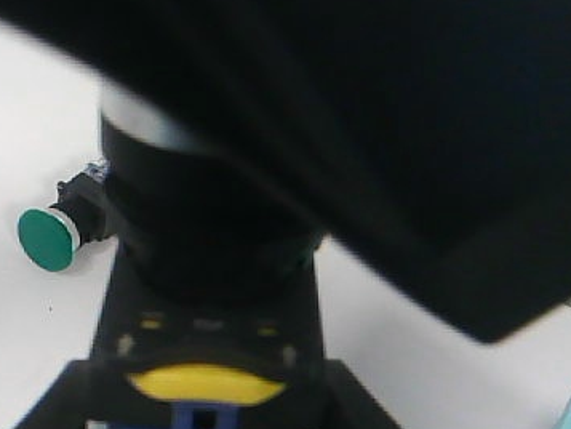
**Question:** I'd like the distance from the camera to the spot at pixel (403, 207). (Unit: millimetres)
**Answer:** 63 millimetres

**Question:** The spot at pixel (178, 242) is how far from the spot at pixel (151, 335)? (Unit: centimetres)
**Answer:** 1.1 centimetres

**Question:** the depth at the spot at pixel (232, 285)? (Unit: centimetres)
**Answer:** 9.4 centimetres

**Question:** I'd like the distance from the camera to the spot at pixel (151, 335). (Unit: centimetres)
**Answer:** 9.1 centimetres

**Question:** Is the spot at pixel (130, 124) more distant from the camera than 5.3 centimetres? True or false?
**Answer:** true

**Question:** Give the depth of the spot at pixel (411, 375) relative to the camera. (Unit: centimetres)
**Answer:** 47.4 centimetres

